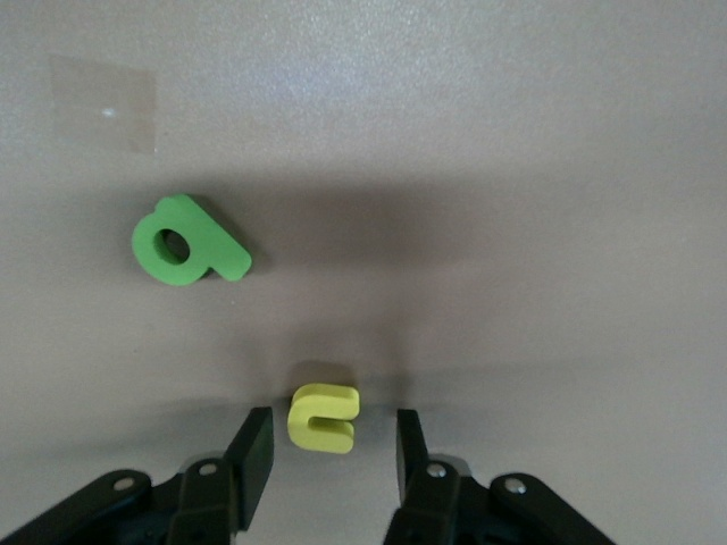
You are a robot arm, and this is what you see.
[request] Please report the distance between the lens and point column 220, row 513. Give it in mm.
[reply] About 93 mm.
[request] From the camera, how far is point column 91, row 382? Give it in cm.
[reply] About 15.5 cm.
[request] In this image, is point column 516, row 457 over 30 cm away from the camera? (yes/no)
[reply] No.
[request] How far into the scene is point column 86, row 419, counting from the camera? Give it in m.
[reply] About 0.159 m.
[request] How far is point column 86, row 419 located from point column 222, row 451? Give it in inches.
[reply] About 2.0 in.
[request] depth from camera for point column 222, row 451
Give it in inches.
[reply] About 6.5 in.
